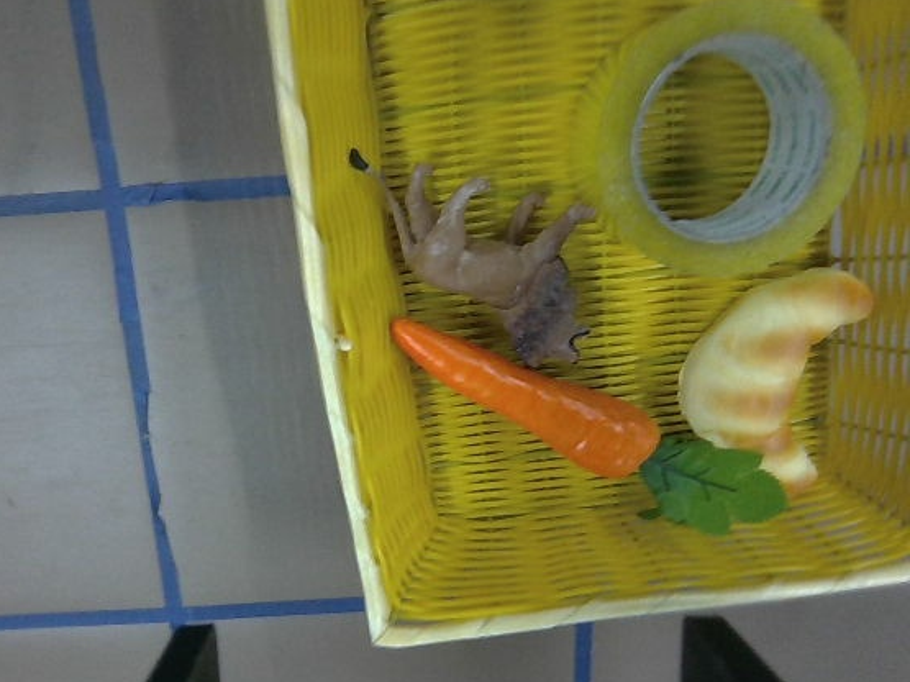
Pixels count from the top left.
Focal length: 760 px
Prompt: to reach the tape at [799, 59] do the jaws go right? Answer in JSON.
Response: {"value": true}

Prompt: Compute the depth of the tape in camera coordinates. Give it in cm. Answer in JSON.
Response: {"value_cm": 30.2}

